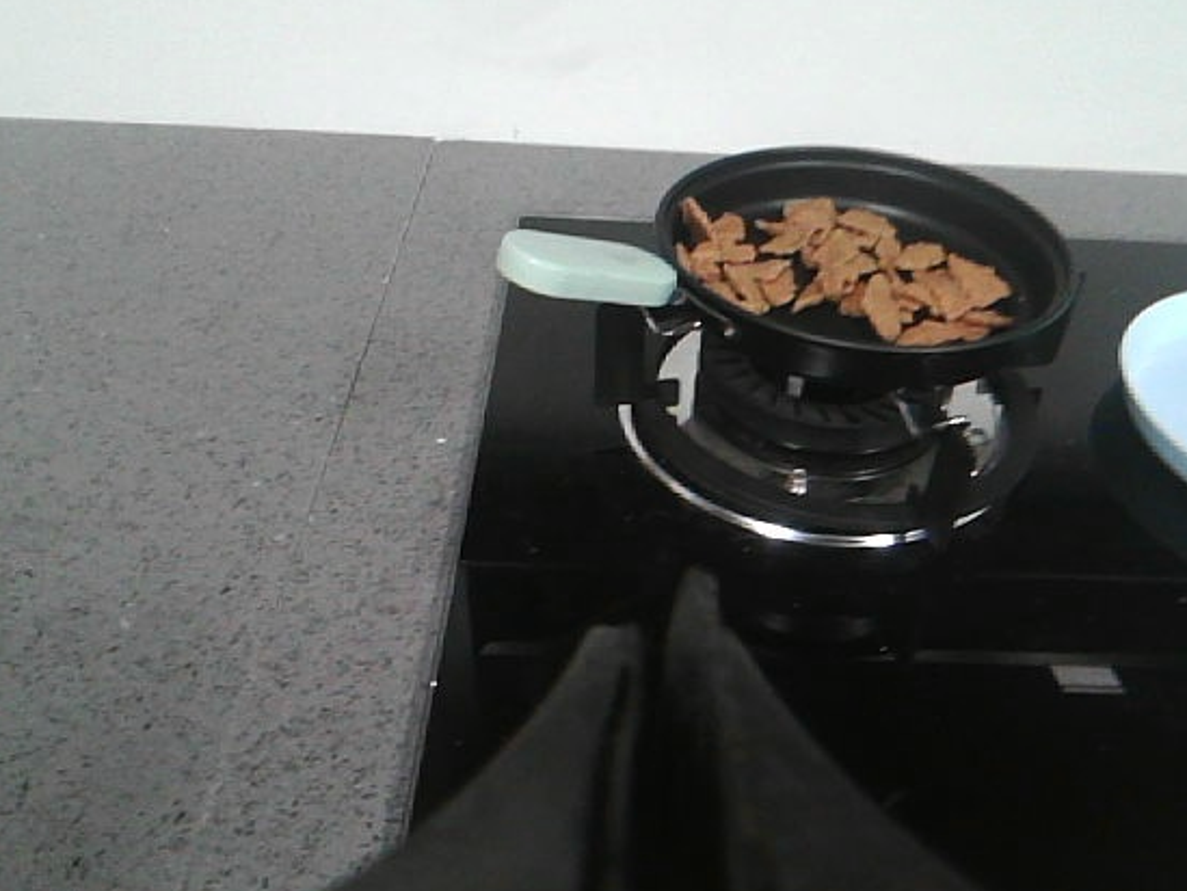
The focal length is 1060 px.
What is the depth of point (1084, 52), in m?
0.650
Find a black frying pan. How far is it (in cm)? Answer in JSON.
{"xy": [935, 204], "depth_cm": 47.4}
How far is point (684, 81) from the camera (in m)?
0.655
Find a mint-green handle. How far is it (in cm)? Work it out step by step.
Pixel: (550, 264)
Edges: (497, 256), (675, 283)
Size in the image = sqrt((675 - 497)**2 + (283 - 256)**2) = 180 px
True size ~ 6.0 cm
Depth = focal length * true size / size in the image = 1060 * 6.0 / 180 = 35.3 cm
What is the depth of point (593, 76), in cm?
65.3
